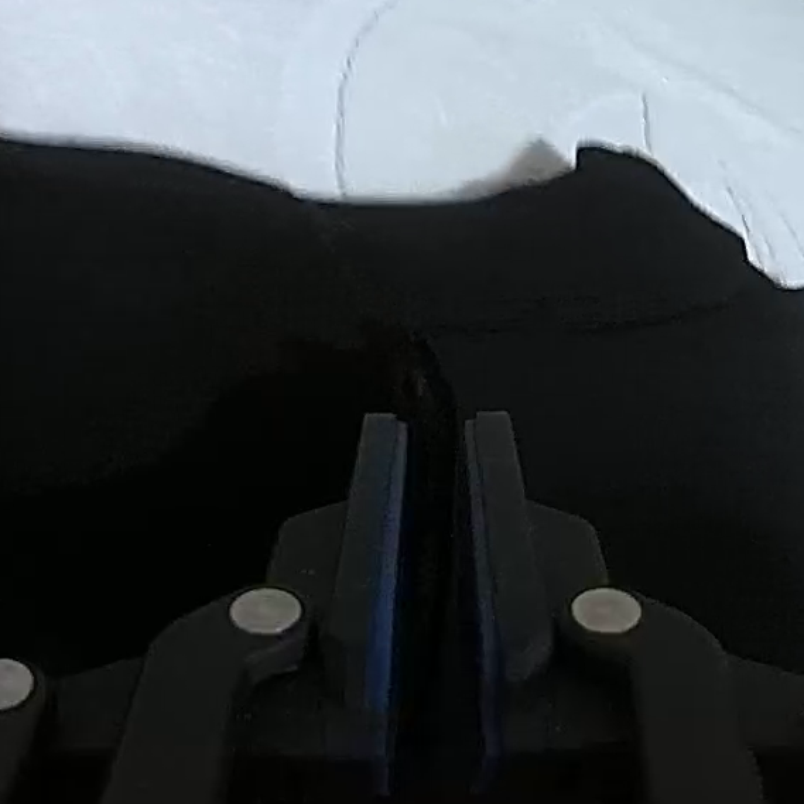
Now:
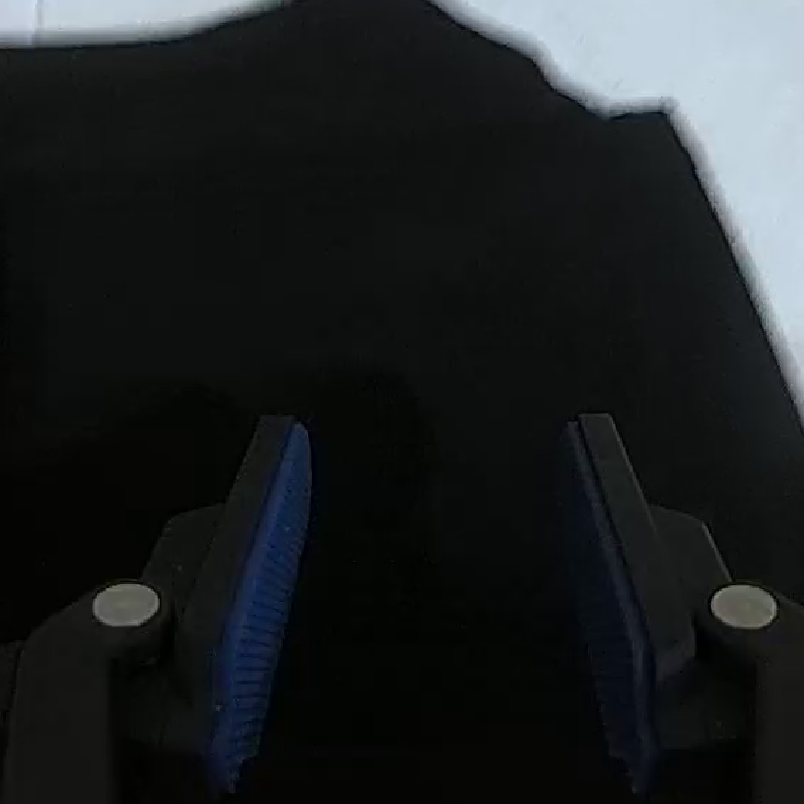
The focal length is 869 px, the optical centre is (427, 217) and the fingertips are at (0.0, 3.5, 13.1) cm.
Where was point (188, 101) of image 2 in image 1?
[484, 264]
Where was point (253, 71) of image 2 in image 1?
[533, 241]
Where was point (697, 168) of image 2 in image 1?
out of view
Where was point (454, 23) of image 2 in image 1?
[690, 206]
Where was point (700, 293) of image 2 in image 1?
out of view
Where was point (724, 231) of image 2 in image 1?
out of view
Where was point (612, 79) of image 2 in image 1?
[774, 254]
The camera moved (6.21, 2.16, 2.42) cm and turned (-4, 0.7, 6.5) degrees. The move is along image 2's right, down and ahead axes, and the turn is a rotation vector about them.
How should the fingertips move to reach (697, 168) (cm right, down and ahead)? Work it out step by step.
Same point in image 1: out of view, so can't triangulate
Depth ≈ 24.3 cm
Right of the camera ≈ 7.8 cm
Down from the camera ≈ -1.4 cm
Offset = (right, down, depth) - fingertips = (7.8, -1.4, 24.3) - (0.0, 3.5, 13.1) = (7.8, -4.9, 11.2) cm
Between the fingers? no
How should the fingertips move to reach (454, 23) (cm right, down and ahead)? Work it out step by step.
Same point in image 1: (690, 206)
Lens distortion: small
With the camera's turn undone = (690, 206) rotated by (4, -0.7, -6.5) degrees = (673, 116)
Disparity in x = 673 - 454 = 219 px
Pixels from centre = 673 - 427 = 246 px
Depth = (focal length · move right - pixels from centre · move ahead) / disparity = (869 · 6.21 - 246 · 2.42) / 219 = (5396.49 - 595.32) / 219 = 4801.17 / 219 = 21.9 cm
Right of the camera = (x - centre x) · depth / focal length = (454 - 427) · 21.9 / 869 = 0.7 cm
Down from the camera = (y - centre y) · depth / focal length = (23 - 217) · 21.9 / 869 = -4.9 cm
Offset = (right, down, depth) - fingertips = (0.7, -4.9, 21.9) - (0.0, 3.5, 13.1) = (0.7, -8.4, 8.8) cm
Between the fingers? no
